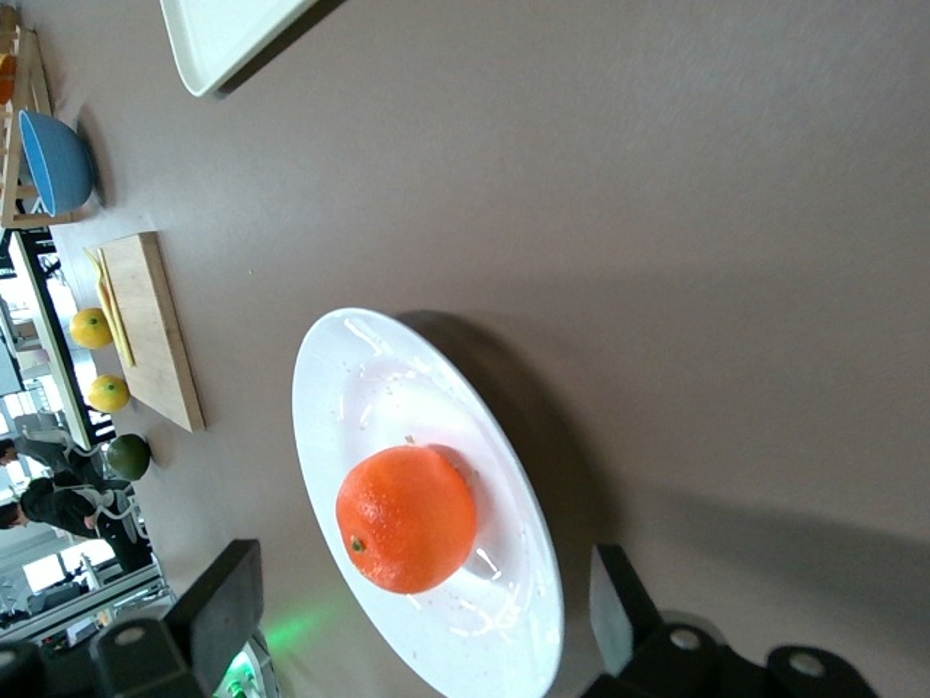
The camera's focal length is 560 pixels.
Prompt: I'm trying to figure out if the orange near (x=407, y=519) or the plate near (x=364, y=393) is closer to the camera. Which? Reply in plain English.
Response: Measured from the camera, the closer of the orange near (x=407, y=519) and the plate near (x=364, y=393) is the orange.

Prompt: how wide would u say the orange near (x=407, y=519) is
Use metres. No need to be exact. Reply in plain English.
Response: A gripper closing on the orange near (x=407, y=519) needs an opening of about 0.07 metres.

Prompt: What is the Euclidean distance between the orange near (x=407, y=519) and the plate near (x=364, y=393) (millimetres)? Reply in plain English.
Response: Taking depth into account, the orange near (x=407, y=519) and the plate near (x=364, y=393) are 94 millimetres apart.

